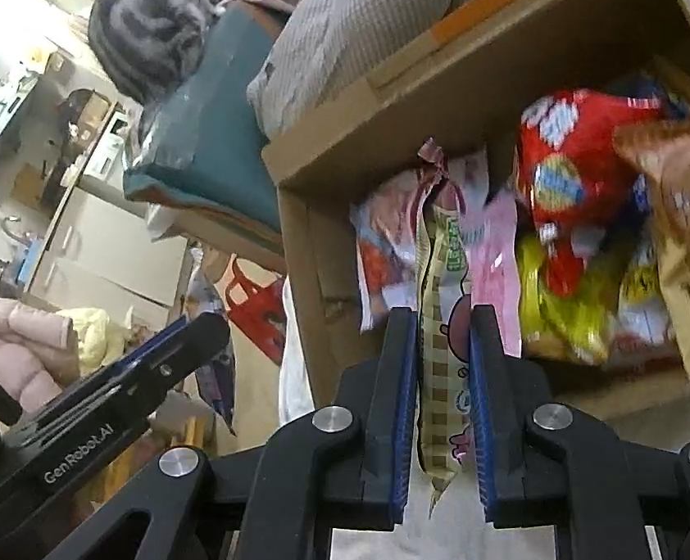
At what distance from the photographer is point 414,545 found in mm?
329

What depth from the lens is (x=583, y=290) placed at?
0.746 feet

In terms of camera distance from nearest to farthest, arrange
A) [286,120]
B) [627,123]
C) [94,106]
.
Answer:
[627,123]
[286,120]
[94,106]

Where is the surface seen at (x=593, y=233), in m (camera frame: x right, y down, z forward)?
(0.117, -0.020, 0.219)

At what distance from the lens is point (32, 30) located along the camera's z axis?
8.194ft

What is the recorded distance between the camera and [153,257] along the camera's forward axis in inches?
108.31

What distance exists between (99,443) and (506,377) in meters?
0.134

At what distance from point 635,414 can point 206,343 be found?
0.224 m

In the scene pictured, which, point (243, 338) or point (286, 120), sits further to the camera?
point (243, 338)

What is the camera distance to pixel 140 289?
103.08 inches

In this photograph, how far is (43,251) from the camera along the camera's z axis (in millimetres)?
2289

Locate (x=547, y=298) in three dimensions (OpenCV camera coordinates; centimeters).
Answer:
(9.7, 1.1, 23.1)

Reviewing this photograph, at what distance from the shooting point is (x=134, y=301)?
2557 mm

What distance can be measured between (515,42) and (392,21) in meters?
0.269

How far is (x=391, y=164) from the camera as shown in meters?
0.335

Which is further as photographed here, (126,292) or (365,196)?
(126,292)

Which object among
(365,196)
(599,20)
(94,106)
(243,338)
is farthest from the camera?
(94,106)

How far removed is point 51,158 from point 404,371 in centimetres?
340.3

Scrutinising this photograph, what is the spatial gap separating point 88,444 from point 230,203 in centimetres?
55.6

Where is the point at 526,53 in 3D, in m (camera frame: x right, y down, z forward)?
(0.092, -0.116, 0.229)

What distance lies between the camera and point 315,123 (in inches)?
15.59

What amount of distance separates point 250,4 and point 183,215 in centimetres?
45.2

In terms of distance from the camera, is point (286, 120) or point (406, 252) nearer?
point (406, 252)
